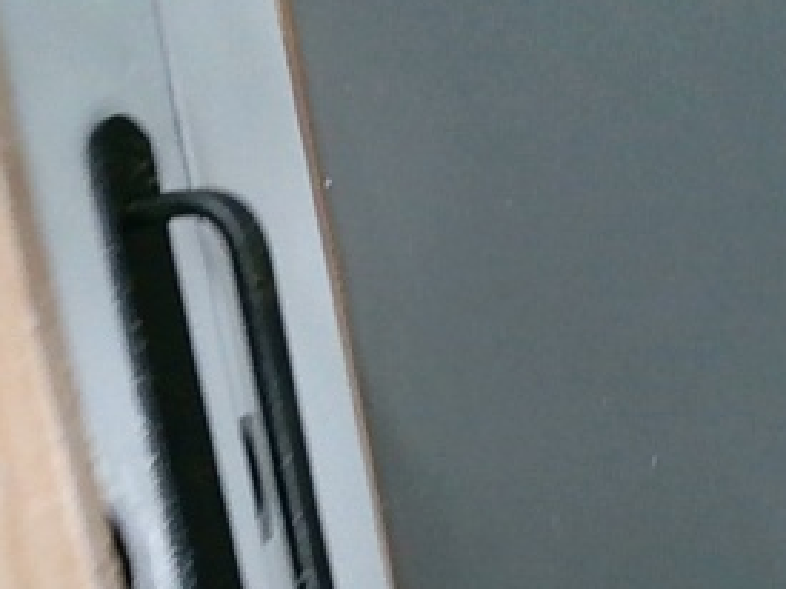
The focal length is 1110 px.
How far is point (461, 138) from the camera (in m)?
0.41
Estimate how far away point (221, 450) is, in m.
0.29
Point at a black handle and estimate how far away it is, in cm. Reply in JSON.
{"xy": [141, 215], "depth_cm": 27.5}
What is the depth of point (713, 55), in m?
0.38
